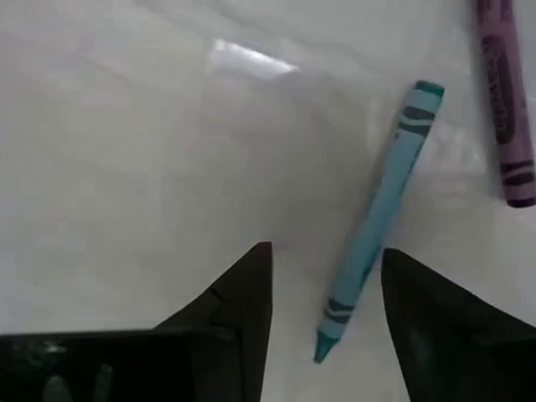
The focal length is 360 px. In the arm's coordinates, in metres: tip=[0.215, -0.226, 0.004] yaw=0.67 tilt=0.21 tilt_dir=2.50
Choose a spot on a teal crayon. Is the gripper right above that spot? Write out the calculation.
Teal crayon: at (380, 233)
Where the gripper would land: (328, 258)
Gap right in the image ≈ 0.015 m
Gap up in the image ≈ 0.008 m
Image right, in the arm's axes = (cos(yaw), sin(yaw)) = (cos(0.67), sin(0.67)) = (0.784, 0.621)
Image up, in the arm's axes = (-sin(yaw), cos(yaw)) = (-0.621, 0.784)
Move = gap right × image right + gap up × image up = 0.015 × (0.784, 0.621) + 0.008 × (-0.621, 0.784) = (0.007, 0.016) m
Target = tip + move = (0.215, -0.226) + (0.007, 0.016) = (0.222, -0.210) m
Distance to move = √(0.007² + 0.016²) = 0.017 m
Lined up (within 0.02 m)? 0.017 < 0.02, so yes
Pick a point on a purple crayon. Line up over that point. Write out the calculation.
Purple crayon: at (506, 106)
Where the gripper would land: (328, 258)
Gap right in the image ≈ 0.049 m
Gap up in the image ≈ 0.046 m
Image right, in the arm's axes = (cos(yaw), sin(yaw)) = (cos(0.67), sin(0.67)) = (0.784, 0.621)
Image up, in the arm's axes = (-sin(yaw), cos(yaw)) = (-0.621, 0.784)
Move = gap right × image right + gap up × image up = 0.049 × (0.784, 0.621) + 0.046 × (-0.621, 0.784) = (0.010, 0.066) m
Target = tip + move = (0.215, -0.226) + (0.010, 0.066) = (0.225, -0.160) m
Distance to move = √(0.010² + 0.066²) = 0.067 m
Lined up before the move (within 0.02 m)? 0.067 ≥ 0.02, so no
